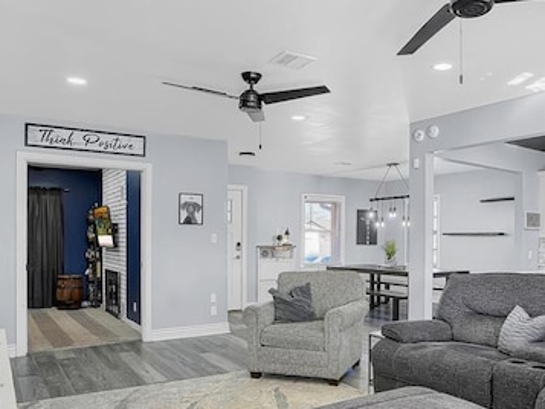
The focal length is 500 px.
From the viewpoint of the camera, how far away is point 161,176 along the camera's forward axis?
6.28 m

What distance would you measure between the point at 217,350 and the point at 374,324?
237cm

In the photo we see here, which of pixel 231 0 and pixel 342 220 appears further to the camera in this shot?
pixel 342 220

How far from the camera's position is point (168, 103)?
5.02m

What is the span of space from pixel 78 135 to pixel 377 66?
357cm

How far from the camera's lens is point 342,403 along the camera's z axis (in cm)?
195

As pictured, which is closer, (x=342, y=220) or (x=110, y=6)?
(x=110, y=6)

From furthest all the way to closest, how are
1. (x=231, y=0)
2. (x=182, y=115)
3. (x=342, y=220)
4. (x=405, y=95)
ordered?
(x=342, y=220) → (x=182, y=115) → (x=405, y=95) → (x=231, y=0)

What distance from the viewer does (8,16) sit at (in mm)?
3261

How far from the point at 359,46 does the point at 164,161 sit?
3477 mm

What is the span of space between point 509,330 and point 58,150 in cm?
489

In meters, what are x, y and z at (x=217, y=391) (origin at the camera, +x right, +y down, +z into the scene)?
(-0.42, 1.47, 3.92)

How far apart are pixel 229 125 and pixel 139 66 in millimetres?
1927

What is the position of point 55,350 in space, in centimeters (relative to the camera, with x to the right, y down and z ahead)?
(-231, 160, 572)

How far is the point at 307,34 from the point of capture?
3280mm

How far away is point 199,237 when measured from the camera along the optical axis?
6.41 meters

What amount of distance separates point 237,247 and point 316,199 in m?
1.95

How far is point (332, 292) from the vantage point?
14.9 ft

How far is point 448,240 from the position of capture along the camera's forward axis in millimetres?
9032

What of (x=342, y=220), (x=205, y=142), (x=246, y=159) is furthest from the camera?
(x=342, y=220)

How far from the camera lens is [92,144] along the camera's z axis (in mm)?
5975

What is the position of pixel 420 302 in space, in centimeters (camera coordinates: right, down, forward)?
(151, 100, 491)
